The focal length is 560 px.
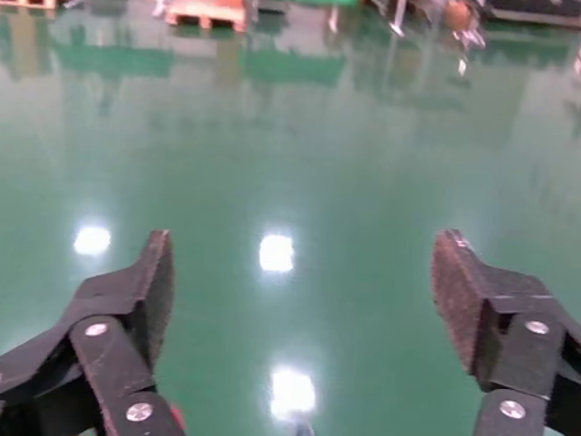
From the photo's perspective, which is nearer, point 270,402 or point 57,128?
point 270,402

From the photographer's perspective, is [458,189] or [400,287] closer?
[400,287]

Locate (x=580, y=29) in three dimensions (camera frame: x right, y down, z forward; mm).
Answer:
(4260, -2765, 8388)

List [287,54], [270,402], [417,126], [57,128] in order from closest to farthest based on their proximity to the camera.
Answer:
1. [270,402]
2. [57,128]
3. [417,126]
4. [287,54]

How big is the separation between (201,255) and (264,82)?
2484mm

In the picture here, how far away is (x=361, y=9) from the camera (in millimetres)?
8063

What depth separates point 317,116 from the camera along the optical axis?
12.437 ft

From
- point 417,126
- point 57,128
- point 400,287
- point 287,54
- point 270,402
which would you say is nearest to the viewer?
point 270,402

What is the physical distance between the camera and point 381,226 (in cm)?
258.3

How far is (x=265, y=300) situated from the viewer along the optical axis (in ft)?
6.484

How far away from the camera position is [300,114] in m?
3.806

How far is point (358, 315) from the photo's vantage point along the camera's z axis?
1.987 m

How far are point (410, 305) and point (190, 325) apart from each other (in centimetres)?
82.9

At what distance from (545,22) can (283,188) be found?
6916 millimetres

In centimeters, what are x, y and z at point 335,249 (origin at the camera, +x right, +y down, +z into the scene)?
(18.8, 13.3, 235.5)

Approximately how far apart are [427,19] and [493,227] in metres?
5.762

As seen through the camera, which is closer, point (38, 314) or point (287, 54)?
point (38, 314)

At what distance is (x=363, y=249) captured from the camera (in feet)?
7.842

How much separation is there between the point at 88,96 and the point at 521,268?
269.3 cm

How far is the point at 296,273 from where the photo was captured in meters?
2.146

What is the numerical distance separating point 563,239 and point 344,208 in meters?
1.094

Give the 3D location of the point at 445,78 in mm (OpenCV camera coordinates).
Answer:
(1449, -1309, 5315)

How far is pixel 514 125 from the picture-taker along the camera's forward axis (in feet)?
14.192
